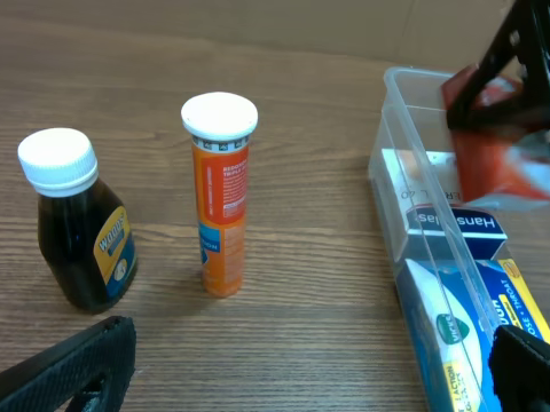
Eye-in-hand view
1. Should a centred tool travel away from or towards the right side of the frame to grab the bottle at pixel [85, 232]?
away from
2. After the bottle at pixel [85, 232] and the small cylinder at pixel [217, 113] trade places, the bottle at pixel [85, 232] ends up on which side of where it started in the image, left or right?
right
